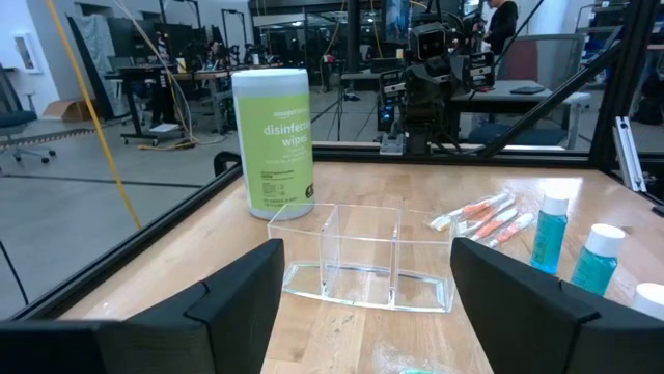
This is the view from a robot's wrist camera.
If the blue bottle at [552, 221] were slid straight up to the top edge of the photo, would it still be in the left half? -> no
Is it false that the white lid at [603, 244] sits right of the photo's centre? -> no
